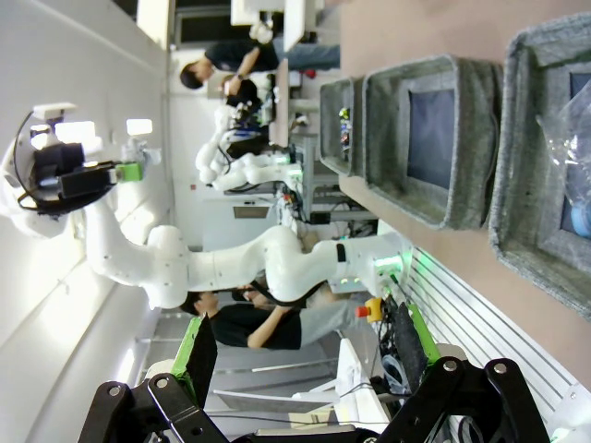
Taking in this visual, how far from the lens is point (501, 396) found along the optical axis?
75 mm

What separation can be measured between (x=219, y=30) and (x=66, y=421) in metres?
5.96

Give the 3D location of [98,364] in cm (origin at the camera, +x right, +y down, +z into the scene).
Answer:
(-169.3, 116.1, 242.2)

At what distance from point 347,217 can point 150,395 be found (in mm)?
2182

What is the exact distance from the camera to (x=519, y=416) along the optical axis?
6.5 cm

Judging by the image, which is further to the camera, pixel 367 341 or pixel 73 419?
pixel 73 419

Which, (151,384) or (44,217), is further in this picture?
(44,217)

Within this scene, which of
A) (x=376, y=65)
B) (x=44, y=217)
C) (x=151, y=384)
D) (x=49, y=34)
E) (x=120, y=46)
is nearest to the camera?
(x=151, y=384)

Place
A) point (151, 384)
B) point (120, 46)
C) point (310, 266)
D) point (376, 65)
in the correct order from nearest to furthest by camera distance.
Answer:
1. point (151, 384)
2. point (376, 65)
3. point (310, 266)
4. point (120, 46)

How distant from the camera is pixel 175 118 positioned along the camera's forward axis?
544.3cm

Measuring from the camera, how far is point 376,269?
0.94 m

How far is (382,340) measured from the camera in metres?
1.02

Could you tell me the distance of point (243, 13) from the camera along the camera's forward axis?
4286 mm

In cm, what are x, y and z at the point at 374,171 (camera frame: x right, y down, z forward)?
(15.5, -11.3, 63.0)

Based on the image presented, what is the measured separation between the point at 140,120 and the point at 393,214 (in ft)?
14.32

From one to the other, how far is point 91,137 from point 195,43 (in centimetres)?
349.3

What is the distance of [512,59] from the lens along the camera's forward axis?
0.795ft

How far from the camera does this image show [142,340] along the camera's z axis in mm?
3515

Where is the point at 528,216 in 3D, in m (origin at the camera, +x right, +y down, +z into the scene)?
(0.250, -0.015, 0.298)

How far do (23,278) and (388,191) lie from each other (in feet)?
6.97

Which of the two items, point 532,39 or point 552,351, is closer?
point 532,39

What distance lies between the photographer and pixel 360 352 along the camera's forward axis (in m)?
1.27

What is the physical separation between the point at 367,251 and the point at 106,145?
315.2cm
